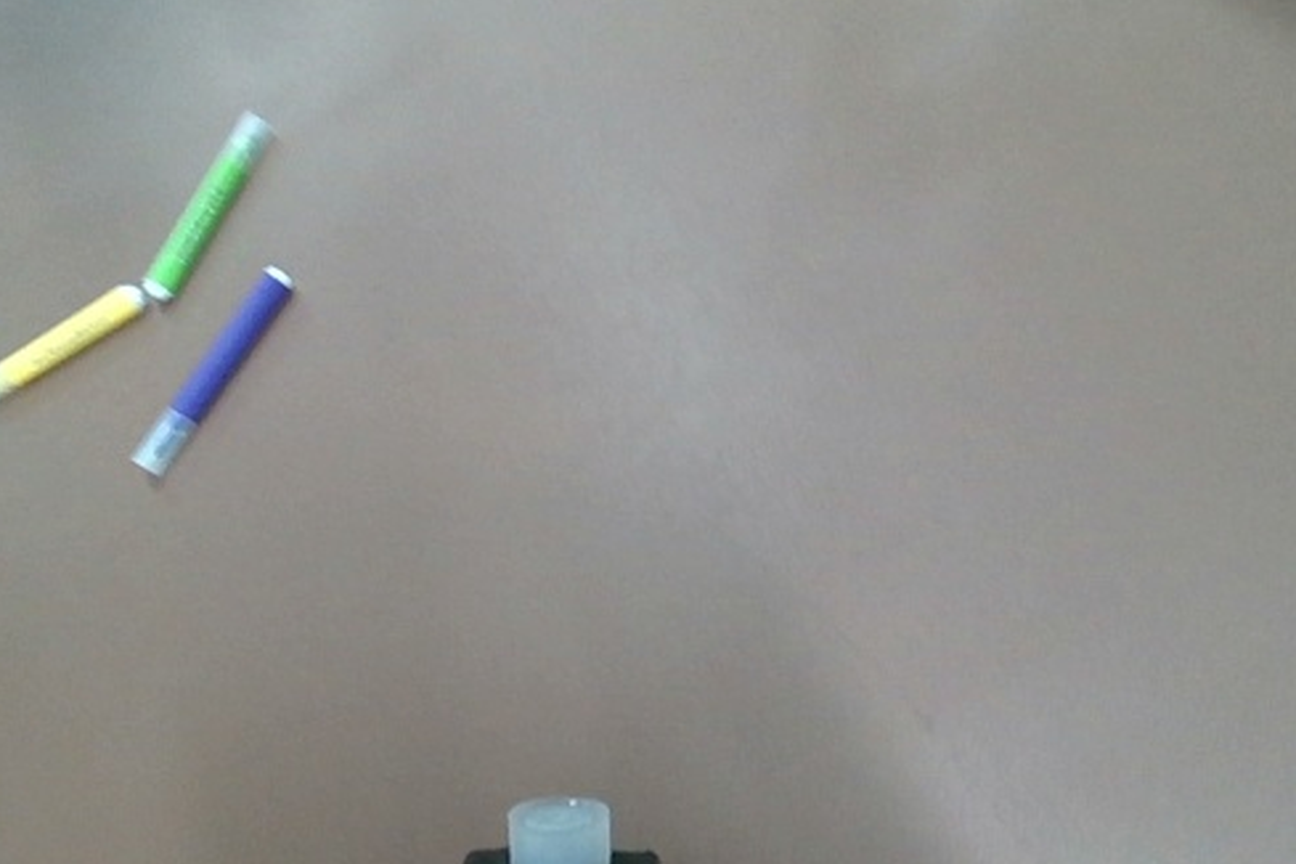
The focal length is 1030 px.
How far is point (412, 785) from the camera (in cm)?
43.2
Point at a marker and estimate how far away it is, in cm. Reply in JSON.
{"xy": [226, 356], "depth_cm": 56.0}
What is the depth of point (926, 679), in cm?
38.3
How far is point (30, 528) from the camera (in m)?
0.568
